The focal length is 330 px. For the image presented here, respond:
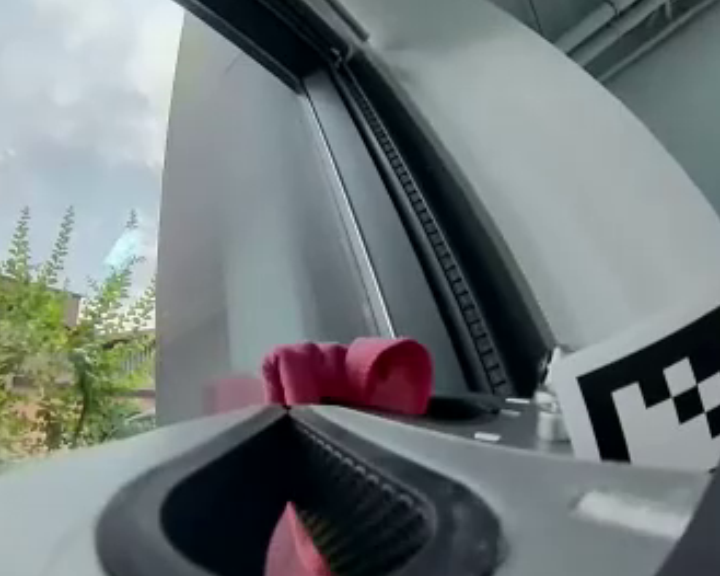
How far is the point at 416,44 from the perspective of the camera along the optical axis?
1.640ft

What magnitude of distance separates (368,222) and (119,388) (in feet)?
6.80

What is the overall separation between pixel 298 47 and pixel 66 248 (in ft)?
6.78

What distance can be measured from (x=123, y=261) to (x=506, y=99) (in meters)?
2.22

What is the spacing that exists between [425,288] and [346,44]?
474mm

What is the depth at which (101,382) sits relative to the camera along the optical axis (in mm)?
1593

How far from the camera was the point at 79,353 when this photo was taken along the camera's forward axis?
4.985 feet

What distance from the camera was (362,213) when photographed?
0.41 m

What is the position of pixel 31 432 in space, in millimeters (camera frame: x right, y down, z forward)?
(-1817, 947, 1284)

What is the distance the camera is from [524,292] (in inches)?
13.99

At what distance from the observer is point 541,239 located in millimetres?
362

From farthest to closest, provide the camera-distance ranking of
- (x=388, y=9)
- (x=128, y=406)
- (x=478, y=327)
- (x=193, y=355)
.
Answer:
(x=128, y=406)
(x=193, y=355)
(x=388, y=9)
(x=478, y=327)

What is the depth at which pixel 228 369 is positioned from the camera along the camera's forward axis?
62.1 cm

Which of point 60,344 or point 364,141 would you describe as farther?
point 60,344

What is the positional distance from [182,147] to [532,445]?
1341 mm

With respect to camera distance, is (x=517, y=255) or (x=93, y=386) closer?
(x=517, y=255)

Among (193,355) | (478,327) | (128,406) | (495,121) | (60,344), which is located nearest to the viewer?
(478,327)

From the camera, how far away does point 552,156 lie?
36.5cm

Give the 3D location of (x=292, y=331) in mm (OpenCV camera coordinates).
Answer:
(-102, 69, 503)

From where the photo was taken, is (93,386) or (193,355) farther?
(93,386)

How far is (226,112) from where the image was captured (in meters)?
0.90

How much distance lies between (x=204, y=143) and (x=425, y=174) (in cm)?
87.4

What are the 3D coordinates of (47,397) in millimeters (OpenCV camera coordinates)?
(-1756, 729, 1371)
